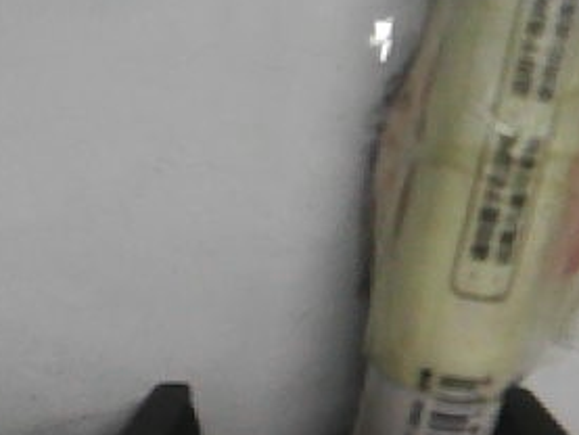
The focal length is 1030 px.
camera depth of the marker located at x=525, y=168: 3.7in.
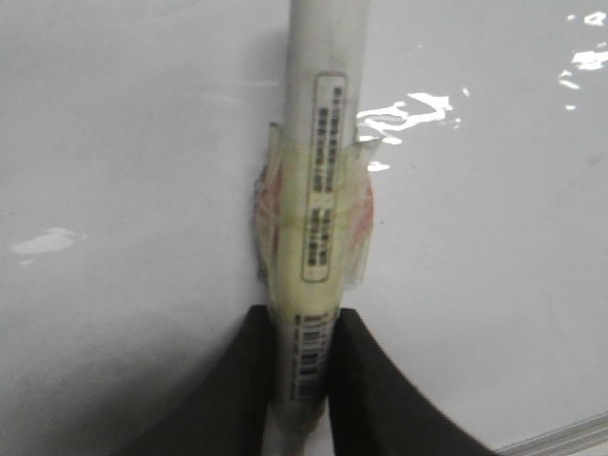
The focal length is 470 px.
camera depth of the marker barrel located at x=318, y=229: 3.8in.
